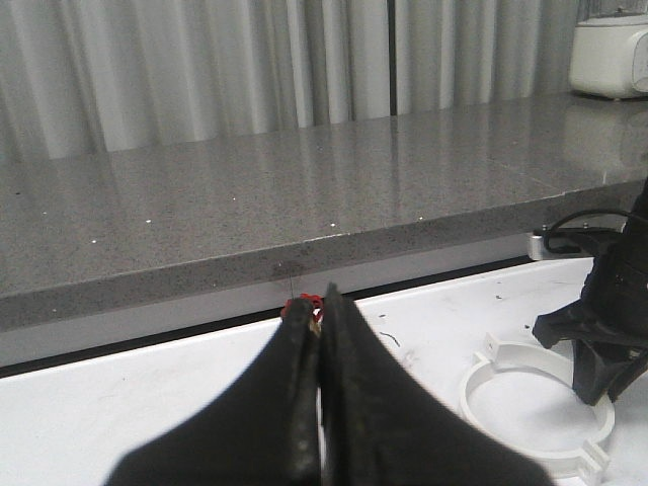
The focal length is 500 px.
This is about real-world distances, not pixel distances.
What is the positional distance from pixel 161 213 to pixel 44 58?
0.525m

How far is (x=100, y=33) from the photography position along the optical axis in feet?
3.206

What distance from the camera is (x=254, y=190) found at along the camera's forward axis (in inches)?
30.25

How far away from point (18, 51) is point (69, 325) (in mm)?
687

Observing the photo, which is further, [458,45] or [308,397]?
[458,45]

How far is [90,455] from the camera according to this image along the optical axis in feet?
1.428

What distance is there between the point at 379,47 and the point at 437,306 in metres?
0.727

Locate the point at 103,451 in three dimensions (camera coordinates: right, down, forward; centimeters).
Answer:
(-19.4, 20.2, 43.9)

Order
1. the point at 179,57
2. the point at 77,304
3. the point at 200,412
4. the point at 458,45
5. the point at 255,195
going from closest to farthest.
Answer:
the point at 200,412
the point at 77,304
the point at 255,195
the point at 179,57
the point at 458,45

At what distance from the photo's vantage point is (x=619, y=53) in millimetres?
1109

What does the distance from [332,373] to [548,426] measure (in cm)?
40.5

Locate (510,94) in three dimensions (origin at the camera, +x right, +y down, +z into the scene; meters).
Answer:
(0.491, -0.332, 1.319)

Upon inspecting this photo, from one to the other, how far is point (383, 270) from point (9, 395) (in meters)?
0.434

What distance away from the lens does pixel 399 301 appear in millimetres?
623

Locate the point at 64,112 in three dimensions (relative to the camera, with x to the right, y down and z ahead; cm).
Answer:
(-54.1, -22.4, 104.0)

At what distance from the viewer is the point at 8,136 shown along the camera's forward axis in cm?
103.2

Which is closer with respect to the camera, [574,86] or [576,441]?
[576,441]

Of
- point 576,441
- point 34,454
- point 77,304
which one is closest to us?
point 576,441

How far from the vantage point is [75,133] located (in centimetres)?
106.5

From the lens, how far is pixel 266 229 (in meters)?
0.626

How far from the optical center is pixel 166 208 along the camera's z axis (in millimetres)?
726

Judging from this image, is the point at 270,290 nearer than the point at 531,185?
Yes

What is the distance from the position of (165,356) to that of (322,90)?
77.5 cm
